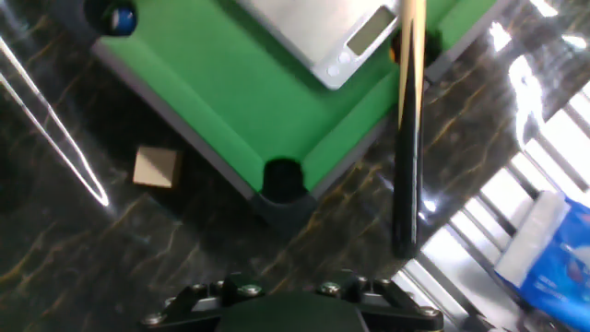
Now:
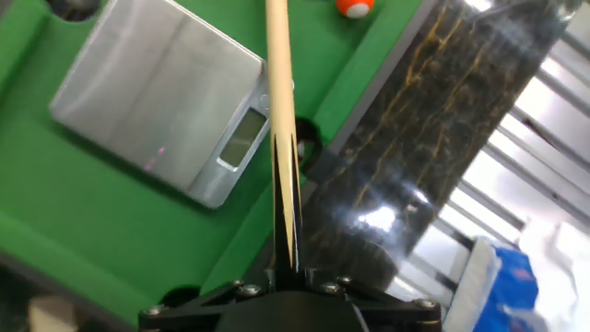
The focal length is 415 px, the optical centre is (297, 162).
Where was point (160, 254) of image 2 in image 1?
[273, 124]
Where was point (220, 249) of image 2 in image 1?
[326, 131]
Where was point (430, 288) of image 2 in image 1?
[492, 228]
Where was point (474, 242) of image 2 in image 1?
[540, 193]
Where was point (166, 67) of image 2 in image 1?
out of view
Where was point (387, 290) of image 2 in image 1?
[451, 222]
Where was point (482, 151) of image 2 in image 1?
[563, 110]
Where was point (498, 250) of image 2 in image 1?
[566, 197]
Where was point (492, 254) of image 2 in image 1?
[561, 200]
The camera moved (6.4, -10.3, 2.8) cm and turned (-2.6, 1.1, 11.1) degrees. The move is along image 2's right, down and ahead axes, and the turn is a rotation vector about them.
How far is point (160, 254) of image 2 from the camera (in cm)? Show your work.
Same point in image 1: (273, 124)
Lens distortion: small
Corrected for the turn = (273, 124) rotated by (2.6, -1.1, -11.1) degrees = (256, 111)
Shift in y = 111 - 254 = -143 px
Pixels from centre = 111 - 162 = -51 px
Depth = (focal length * move down - pixels from centre * move ahead) / shift = (415 * (-10.3) - (-51) * 2.8) / (-143) = (-4274.5 - (-142.8)) / (-143) = -4131.7 / (-143) = 28.9 cm
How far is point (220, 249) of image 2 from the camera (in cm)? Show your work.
Same point in image 1: (326, 131)
Lens distortion: small
Corrected for the turn = (326, 131) rotated by (2.6, -1.1, -11.1) degrees = (310, 108)
Shift in y = 108 - 249 = -141 px
Pixels from centre = 108 - 162 = -54 px
Depth = (focal length * move down - pixels from centre * move ahead) / shift = (415 * (-10.3) - (-54) * 2.8) / (-141) = (-4274.5 - (-151.2)) / (-141) = -4123.3 / (-141) = 29.2 cm
